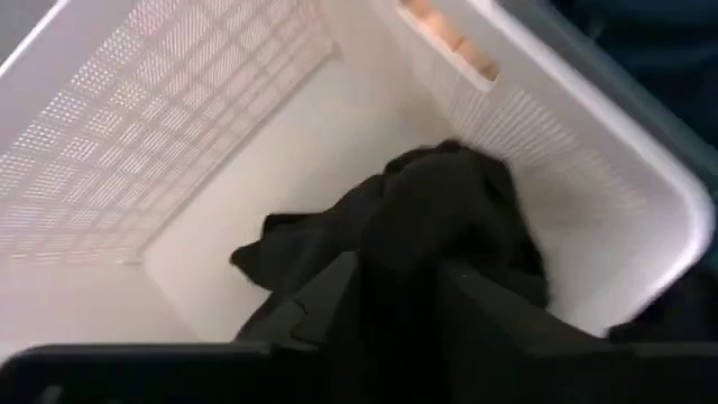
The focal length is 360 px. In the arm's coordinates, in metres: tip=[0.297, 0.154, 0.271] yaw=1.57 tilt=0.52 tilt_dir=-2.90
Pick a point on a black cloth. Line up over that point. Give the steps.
Black cloth: pixel (406, 260)
Spot straight below the gripper: (395, 269)
Offset right in the picture ≈ 0.003 m
Offset up in the picture ≈ 0.002 m
Picture right, in the arm's axes = (cos(yaw), sin(yaw)) = (cos(1.57), sin(1.57)) = (0.001, 1.000)
Picture up, in the arm's axes = (-sin(yaw), cos(yaw)) = (-1.000, 0.001)
Move = offset right × picture right + offset up × picture up = 0.003 × (0.001, 1.000) + 0.002 × (-1.000, 0.001) = (-0.002, 0.003) m
New position = tip + move = (0.297, 0.154) + (-0.002, 0.003) = (0.295, 0.157) m
Distance to move = √((-0.002)² + 0.003²) = 0.004 m
Lined up before moving (within 0.02 m)? 0.004 < 0.02, so yes
